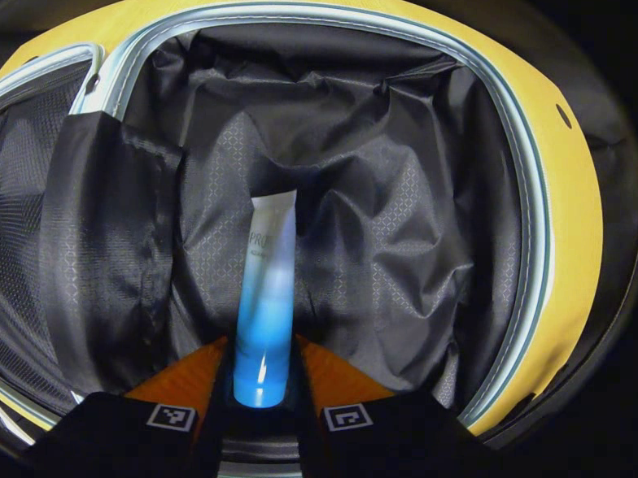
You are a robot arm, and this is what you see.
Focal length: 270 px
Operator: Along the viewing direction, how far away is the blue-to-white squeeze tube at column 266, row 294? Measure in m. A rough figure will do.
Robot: approximately 0.11 meters
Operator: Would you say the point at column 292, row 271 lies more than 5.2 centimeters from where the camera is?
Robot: yep
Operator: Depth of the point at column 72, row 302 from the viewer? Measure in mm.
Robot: approximately 59 millimeters
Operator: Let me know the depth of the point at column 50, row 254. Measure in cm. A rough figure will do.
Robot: approximately 5 centimeters
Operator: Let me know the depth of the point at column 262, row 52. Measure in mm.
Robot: approximately 114 millimeters
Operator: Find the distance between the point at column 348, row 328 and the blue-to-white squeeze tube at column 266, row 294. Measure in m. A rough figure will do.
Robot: approximately 0.06 meters
